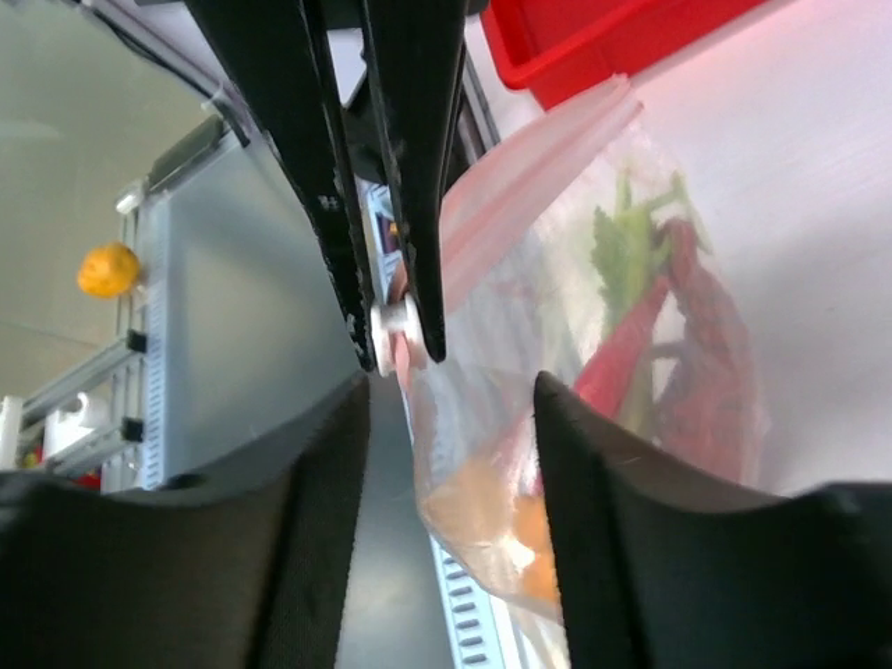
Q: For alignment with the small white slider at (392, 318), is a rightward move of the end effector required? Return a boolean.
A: false
